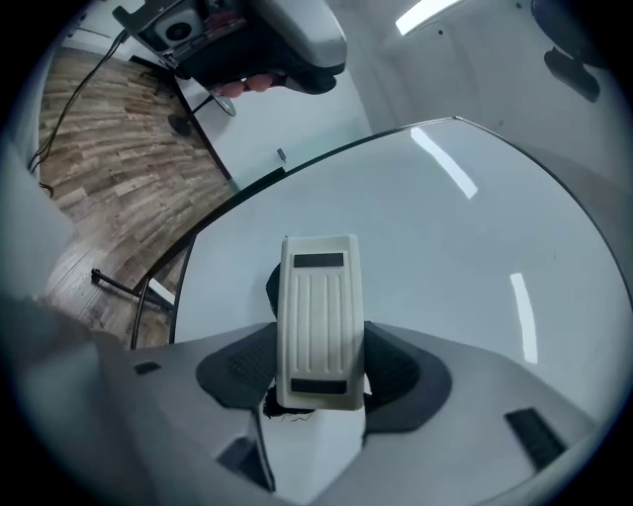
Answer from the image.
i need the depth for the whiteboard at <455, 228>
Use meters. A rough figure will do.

Roughly 0.14m from the viewpoint.

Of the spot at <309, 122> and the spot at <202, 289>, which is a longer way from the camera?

Looks like the spot at <309, 122>.

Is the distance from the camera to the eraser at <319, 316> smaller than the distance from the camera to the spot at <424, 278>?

yes

